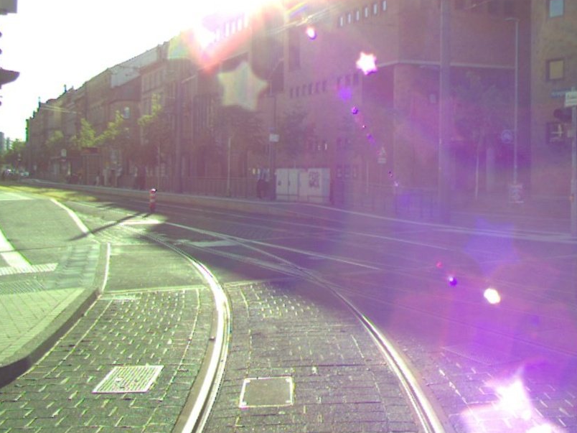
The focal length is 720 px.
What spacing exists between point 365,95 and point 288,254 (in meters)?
37.2

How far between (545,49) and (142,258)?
102 feet

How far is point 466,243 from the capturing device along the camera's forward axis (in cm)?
1498

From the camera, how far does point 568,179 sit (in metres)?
36.2

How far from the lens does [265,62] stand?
67480mm

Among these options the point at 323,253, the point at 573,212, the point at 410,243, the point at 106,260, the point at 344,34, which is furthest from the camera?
the point at 344,34

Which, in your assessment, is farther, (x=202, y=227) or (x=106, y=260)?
(x=202, y=227)

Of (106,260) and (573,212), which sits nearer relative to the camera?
(106,260)

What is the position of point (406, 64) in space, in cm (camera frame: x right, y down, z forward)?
(758, -942, 4465)

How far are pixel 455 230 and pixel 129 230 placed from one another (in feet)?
27.3

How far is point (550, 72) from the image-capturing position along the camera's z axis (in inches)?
1461

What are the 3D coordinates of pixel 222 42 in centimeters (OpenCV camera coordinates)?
(-677, -1779, 7507)

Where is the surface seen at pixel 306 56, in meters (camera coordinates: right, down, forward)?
(1.52, -12.44, 56.63)

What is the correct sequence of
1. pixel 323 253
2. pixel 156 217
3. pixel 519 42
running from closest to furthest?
pixel 323 253 → pixel 156 217 → pixel 519 42

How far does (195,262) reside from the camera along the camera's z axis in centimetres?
1237

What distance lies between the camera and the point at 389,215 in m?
23.4

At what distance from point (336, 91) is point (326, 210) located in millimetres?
28468

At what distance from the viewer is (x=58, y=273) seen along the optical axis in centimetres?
1069

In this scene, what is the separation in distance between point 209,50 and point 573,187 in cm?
5144

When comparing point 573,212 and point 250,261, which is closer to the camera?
point 250,261

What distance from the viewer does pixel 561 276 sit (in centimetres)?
991

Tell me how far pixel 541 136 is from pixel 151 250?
29.0 m

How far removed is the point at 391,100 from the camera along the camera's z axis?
49.8 m
